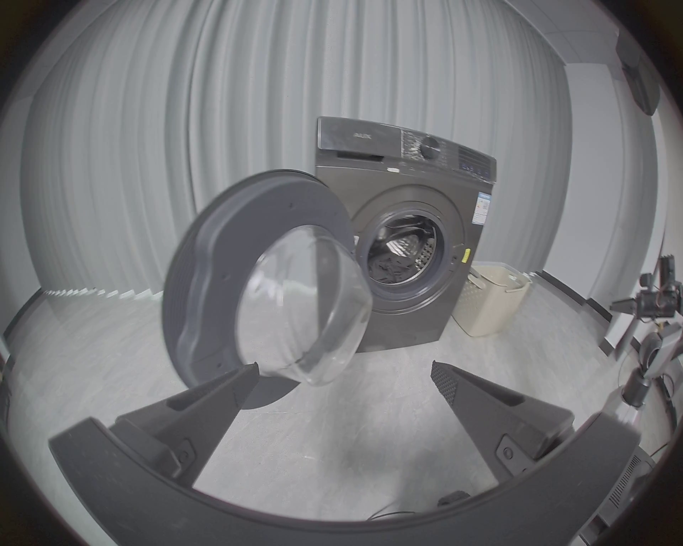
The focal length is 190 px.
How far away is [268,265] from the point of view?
0.739ft

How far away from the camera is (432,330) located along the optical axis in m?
0.77

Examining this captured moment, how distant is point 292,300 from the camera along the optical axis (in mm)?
240

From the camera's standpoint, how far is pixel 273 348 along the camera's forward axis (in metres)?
0.23

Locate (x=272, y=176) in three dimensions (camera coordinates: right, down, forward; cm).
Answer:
(-8.9, -12.5, 21.7)

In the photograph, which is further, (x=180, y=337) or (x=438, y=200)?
(x=438, y=200)

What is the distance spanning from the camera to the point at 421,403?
56.6 cm

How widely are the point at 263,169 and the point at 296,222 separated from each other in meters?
0.76

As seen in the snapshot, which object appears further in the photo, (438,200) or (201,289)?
(438,200)

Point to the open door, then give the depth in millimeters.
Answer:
(263, 278), 221 millimeters

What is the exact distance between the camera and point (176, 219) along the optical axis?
0.80 m

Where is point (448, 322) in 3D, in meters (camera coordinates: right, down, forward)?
(0.636, 0.297, 0.969)

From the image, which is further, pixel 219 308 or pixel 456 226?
pixel 456 226

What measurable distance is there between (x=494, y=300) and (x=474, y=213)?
1.642ft

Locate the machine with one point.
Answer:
(405,228)

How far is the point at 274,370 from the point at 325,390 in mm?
484

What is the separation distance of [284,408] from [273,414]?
0.144 feet

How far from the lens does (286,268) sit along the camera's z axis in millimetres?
238

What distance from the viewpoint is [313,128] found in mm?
742
